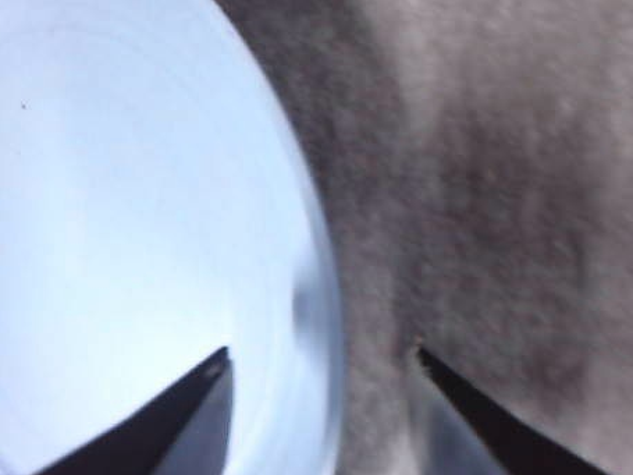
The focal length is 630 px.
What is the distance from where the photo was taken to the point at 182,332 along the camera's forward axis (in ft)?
0.504

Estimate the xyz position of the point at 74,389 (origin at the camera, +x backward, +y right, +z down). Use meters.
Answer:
(-0.167, -0.064, 0.040)

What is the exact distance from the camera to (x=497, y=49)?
4.80 inches

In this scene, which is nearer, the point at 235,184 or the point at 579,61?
the point at 579,61

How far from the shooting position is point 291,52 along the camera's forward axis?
0.143 meters

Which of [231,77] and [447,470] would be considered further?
[231,77]

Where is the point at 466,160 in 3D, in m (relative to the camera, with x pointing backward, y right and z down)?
(-0.128, 0.031, -0.016)

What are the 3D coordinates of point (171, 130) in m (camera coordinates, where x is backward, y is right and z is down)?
(-0.148, -0.034, -0.025)

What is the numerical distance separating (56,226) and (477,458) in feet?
0.403

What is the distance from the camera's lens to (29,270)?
17.0cm

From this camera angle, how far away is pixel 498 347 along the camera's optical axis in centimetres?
13.0

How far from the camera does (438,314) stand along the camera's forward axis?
5.34 inches

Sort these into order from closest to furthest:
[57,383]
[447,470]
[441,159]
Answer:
[447,470]
[441,159]
[57,383]

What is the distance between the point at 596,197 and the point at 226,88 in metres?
0.081

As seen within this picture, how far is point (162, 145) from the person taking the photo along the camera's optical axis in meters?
0.150

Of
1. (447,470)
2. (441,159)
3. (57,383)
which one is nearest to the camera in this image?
(447,470)

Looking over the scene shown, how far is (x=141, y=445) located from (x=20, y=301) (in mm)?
101

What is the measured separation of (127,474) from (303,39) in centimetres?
9.8

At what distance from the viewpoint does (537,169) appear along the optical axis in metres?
0.122

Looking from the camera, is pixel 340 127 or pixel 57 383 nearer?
pixel 340 127

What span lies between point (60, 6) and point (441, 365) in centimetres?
12.1

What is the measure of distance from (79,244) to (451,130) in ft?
0.322

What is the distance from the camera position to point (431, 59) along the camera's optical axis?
0.421 ft
